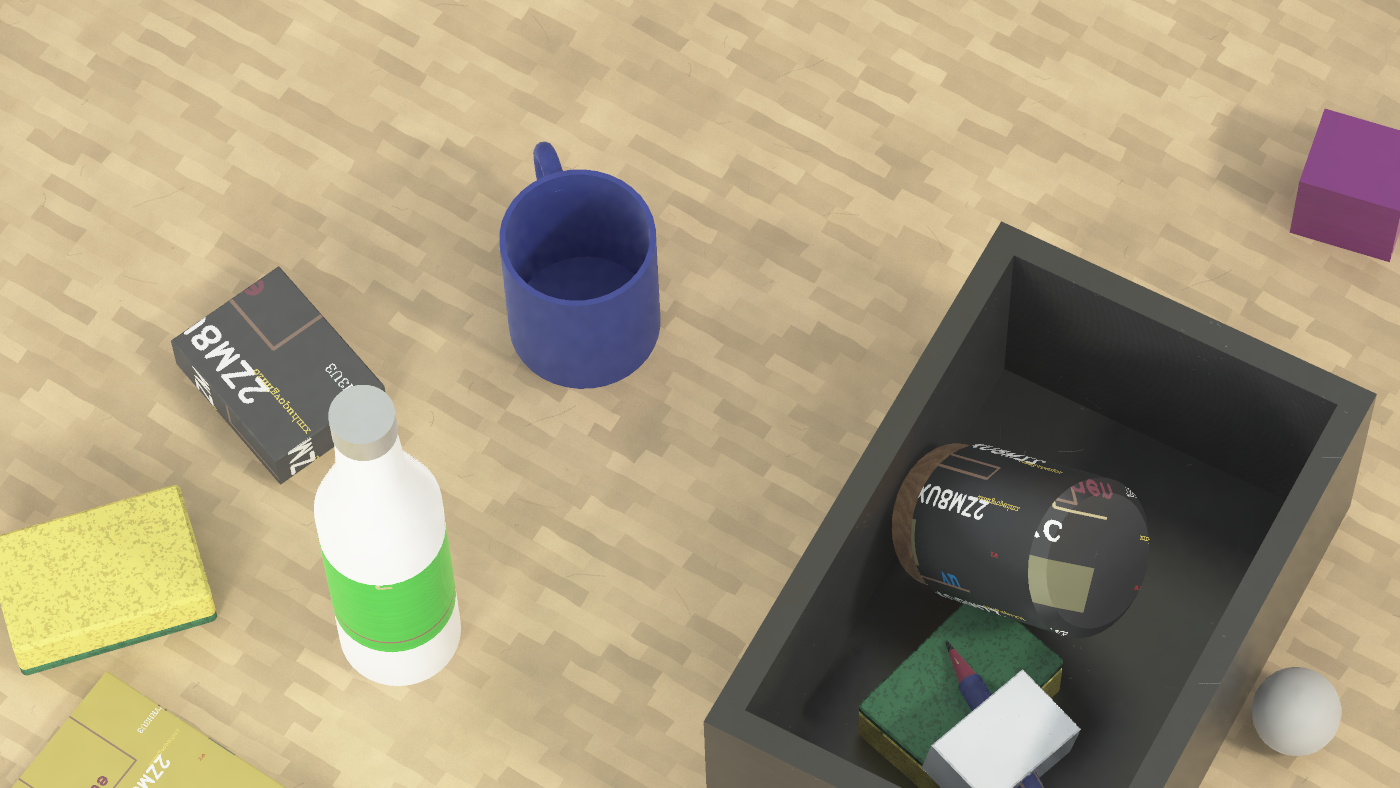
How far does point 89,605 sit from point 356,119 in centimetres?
31.7

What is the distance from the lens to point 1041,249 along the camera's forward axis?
2.251m

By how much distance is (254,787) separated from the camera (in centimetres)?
224.7

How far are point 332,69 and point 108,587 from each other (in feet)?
1.082

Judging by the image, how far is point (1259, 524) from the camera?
231.0 centimetres

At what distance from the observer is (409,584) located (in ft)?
7.172

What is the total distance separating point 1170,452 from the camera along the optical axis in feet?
7.644

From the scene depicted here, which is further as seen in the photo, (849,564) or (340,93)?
(340,93)

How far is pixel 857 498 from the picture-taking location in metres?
2.191

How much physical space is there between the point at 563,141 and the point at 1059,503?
40.0 cm

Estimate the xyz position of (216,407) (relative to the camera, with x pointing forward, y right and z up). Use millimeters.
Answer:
(2349, -244, -7)

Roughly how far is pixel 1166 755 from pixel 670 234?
0.431 metres

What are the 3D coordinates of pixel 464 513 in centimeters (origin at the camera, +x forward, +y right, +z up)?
(232.5, -11.7, -6.0)

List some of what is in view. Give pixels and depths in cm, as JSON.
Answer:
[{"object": "box", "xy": [272, 371], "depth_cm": 233.4}]

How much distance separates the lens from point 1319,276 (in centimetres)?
237.8

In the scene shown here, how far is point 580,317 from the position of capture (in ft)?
7.511

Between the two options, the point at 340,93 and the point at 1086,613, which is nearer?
the point at 1086,613
